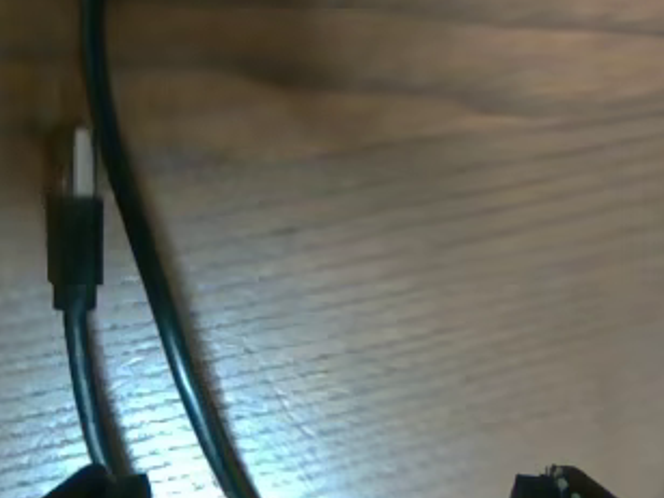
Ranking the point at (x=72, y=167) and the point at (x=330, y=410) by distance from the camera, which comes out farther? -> the point at (x=330, y=410)
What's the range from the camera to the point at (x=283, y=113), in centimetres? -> 15.4 cm
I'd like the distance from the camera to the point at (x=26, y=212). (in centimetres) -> 14.3 cm
